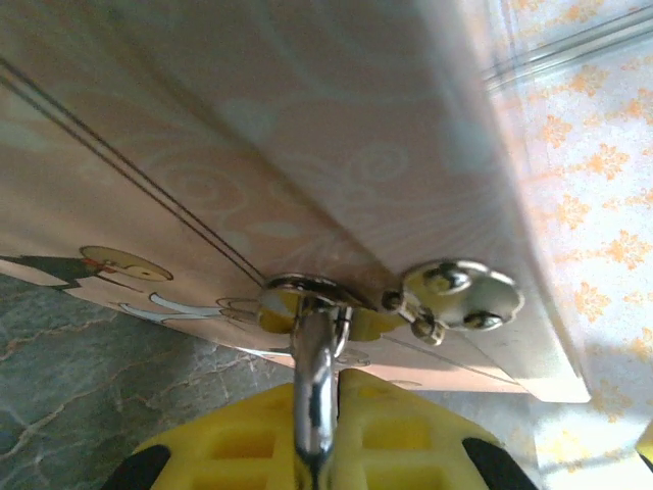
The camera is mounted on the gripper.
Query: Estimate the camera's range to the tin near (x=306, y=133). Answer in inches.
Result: 1.3 in
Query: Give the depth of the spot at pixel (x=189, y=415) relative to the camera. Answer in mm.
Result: 101 mm
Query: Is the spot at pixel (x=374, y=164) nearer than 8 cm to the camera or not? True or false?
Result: true
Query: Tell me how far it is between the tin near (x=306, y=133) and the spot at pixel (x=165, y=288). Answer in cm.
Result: 4.9 cm
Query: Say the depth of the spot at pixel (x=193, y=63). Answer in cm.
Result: 2.9 cm
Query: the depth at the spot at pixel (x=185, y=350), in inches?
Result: 4.1 in
